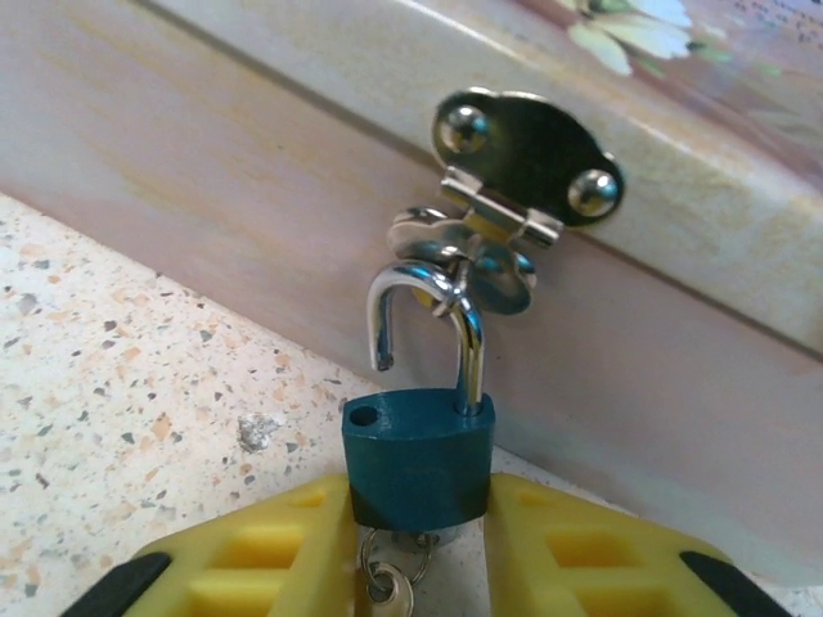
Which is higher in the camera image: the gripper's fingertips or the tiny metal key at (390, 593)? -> The gripper's fingertips.
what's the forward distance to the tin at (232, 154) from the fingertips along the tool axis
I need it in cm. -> Approximately 1.4 centimeters.
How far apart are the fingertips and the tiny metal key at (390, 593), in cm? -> Approximately 2.1 centimeters.
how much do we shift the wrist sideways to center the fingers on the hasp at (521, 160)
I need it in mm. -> 11 millimeters right.
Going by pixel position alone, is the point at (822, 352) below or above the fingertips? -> Above.
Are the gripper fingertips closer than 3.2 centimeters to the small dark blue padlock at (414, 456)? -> Yes.
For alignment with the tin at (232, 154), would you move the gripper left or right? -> Left.
